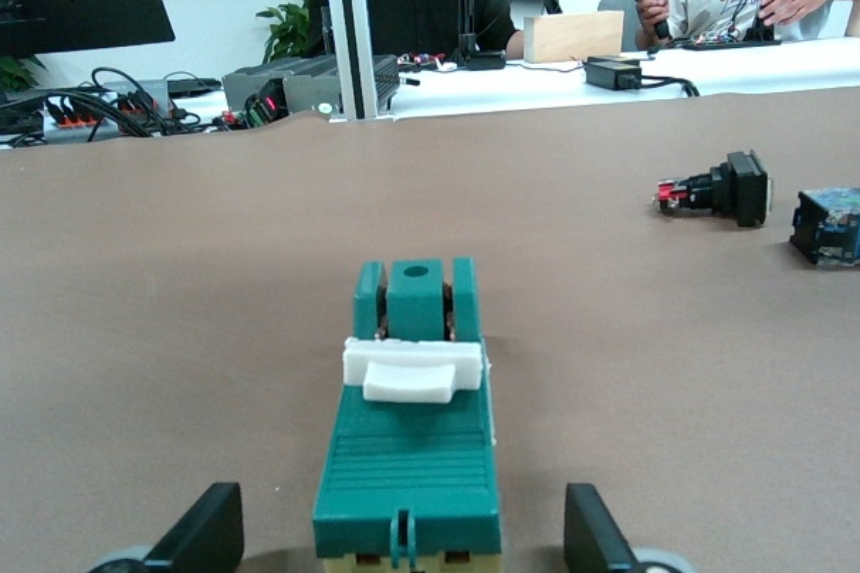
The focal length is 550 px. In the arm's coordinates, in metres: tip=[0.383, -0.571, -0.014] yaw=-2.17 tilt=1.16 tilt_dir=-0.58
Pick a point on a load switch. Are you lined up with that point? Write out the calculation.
Load switch: at (413, 417)
Spot straight below the gripper: (402, 516)
Gap right in the image ≈ 0.007 m
Gap up in the image ≈ 0.005 m
Image right, in the arm's axes = (cos(yaw), sin(yaw)) = (cos(-2.17), sin(-2.17)) = (-0.564, -0.826)
Image up, in the arm's axes = (-sin(yaw), cos(yaw)) = (0.826, -0.564)
Move = gap right × image right + gap up × image up = 0.007 × (-0.564, -0.826) + 0.005 × (0.826, -0.564) = (0.000, -0.009) m
Target = tip + move = (0.383, -0.571) + (0.000, -0.009) = (0.383, -0.580) m
Length of the move = √(0.000² + (-0.009)²) = 0.009 m
Lined up (within 0.02 m)? 0.009 < 0.02, so yes
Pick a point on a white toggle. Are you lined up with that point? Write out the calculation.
White toggle: at (413, 369)
Spot straight below the gripper: (402, 516)
Gap right in the image ≈ 0.006 m
Gap up in the image ≈ 0.019 m
Image right, in the arm's axes = (cos(yaw), sin(yaw)) = (cos(-2.17), sin(-2.17)) = (-0.564, -0.826)
Image up, in the arm's axes = (-sin(yaw), cos(yaw)) = (0.826, -0.564)
Move = gap right × image right + gap up × image up = 0.006 × (-0.564, -0.826) + 0.019 × (0.826, -0.564) = (0.012, -0.016) m
Target = tip + move = (0.383, -0.571) + (0.012, -0.016) = (0.395, -0.587) m
Length of the move = √(0.012² + (-0.016)²) = 0.02000 m
Lined up (within 0.02 m)? 0.02000 ≥ 0.02, so no
